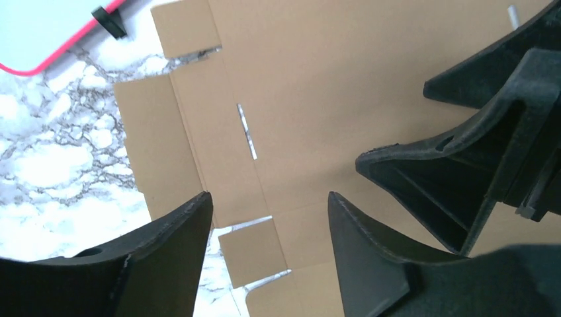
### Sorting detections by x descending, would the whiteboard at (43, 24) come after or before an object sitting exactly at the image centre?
after

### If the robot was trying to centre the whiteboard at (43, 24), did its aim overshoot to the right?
yes

